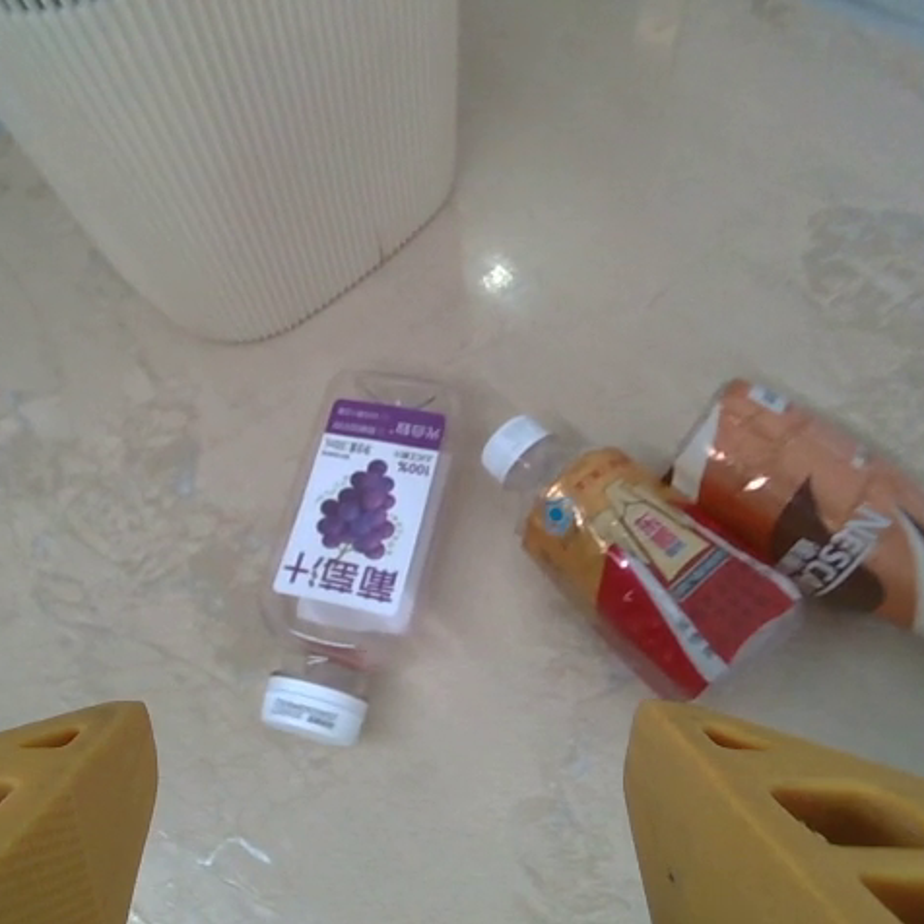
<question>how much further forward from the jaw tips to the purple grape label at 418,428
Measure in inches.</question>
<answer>roughly 9.2 inches</answer>
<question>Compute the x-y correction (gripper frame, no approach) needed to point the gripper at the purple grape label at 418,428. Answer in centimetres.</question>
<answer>right: 1.1 centimetres, then down: 6.4 centimetres</answer>
